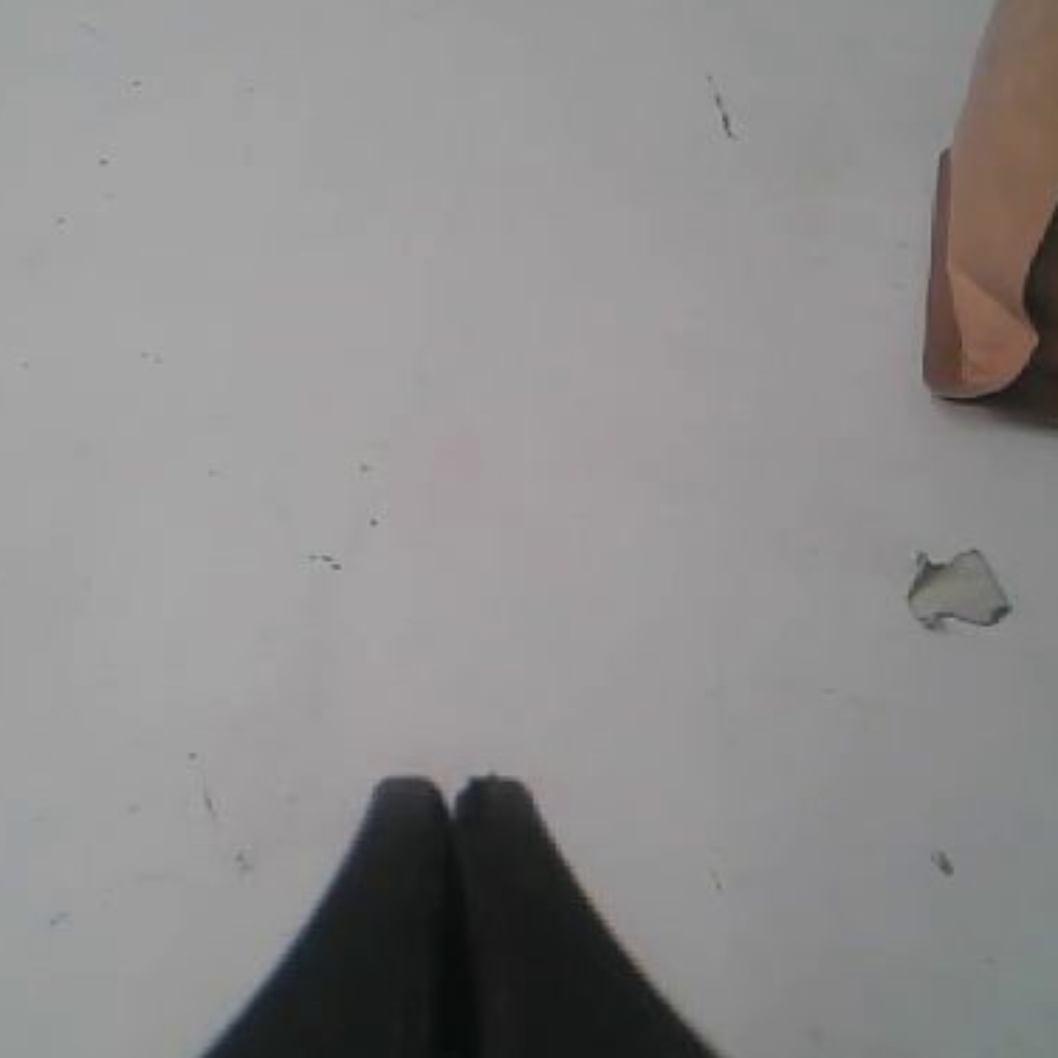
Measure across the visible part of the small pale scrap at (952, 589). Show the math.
Physical span ≈ 1.9 cm
Edges: (909, 591), (1002, 587)
Span in the image = √((1002 - 909)² + (591 - 587)²) = 93 px
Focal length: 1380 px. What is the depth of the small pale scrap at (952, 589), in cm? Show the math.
Distance from the camera = focal length × physical span / span in the image = 1380 × 1.9 / 93 = 28.2 cm
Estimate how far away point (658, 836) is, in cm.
25.6
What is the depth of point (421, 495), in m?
0.329
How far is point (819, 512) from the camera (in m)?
0.315
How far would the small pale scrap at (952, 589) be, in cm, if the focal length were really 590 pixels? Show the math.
Distance from the camera = focal length × physical span / span in the image = 590 × 1.9 / 93 = 12.1 cm
